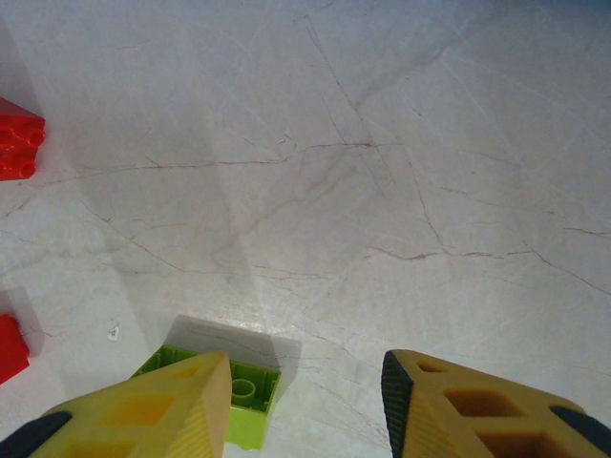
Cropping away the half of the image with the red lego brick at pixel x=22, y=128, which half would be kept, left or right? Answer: Right
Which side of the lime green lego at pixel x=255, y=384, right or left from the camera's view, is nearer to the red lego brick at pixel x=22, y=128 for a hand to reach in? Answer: Left
